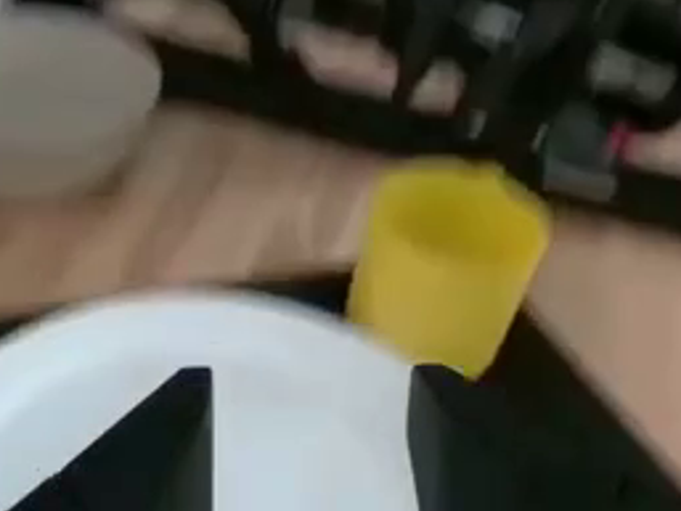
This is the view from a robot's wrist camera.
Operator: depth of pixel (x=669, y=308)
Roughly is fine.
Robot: Somewhere near 22in.
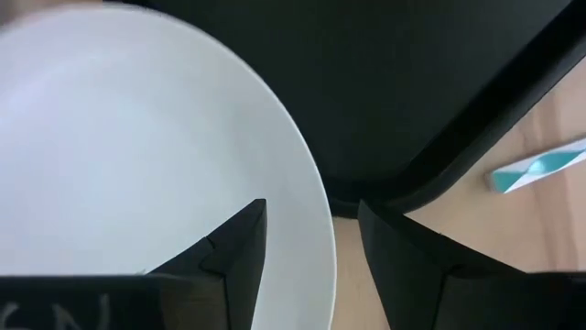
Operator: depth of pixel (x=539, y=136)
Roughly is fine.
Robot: Somewhere near 7in.
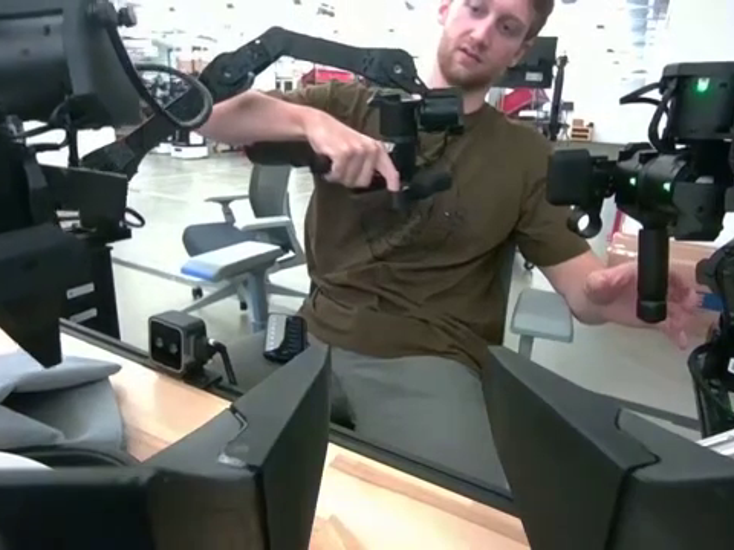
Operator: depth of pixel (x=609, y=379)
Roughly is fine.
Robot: Somewhere near 74in.
